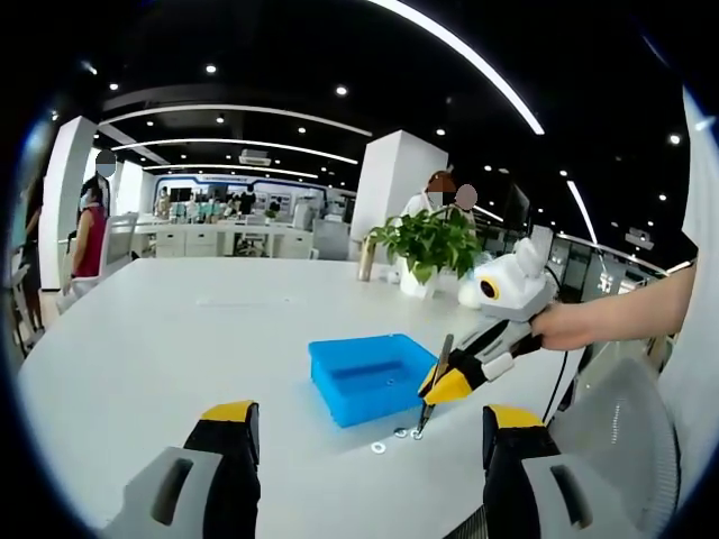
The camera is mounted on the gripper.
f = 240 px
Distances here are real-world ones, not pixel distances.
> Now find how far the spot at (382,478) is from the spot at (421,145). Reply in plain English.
It comes to 136.2 in.
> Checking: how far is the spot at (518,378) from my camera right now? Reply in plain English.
The camera is 15.3 in from the spot at (518,378).
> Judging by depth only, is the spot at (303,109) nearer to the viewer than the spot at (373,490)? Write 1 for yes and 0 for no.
0
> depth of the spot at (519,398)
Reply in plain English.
It's 12.9 in away.
